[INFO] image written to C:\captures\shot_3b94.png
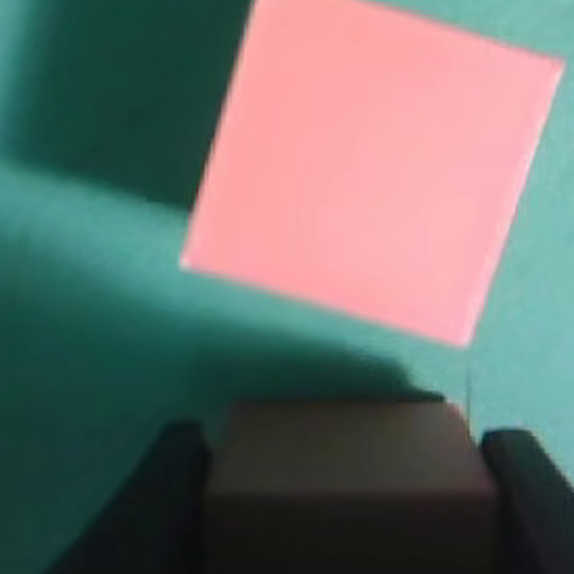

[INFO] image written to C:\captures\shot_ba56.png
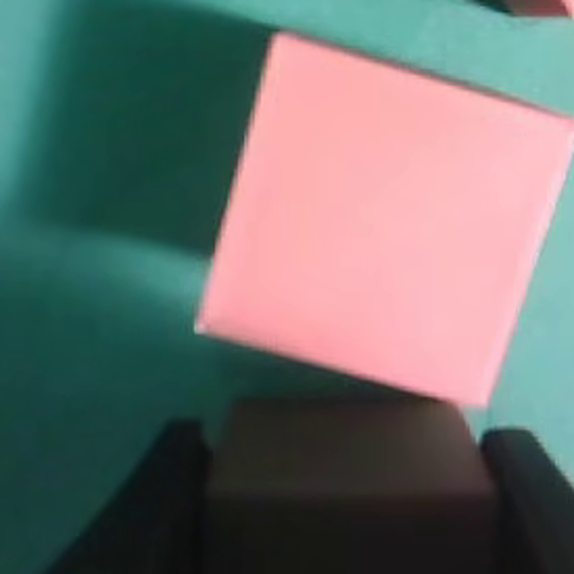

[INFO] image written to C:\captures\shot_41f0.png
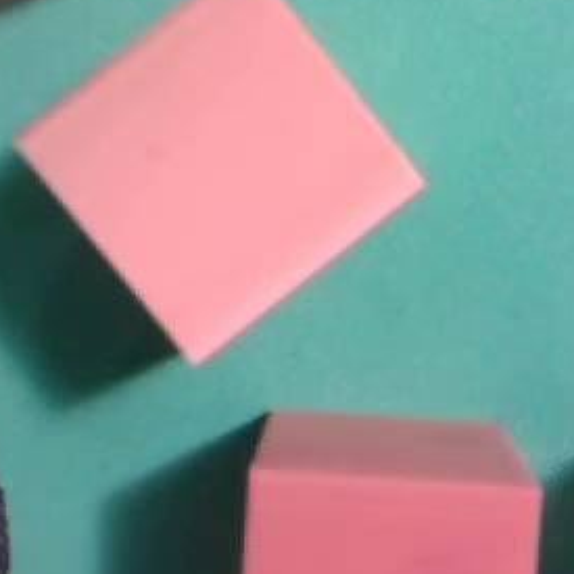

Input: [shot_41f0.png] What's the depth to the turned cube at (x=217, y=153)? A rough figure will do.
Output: 4 inches
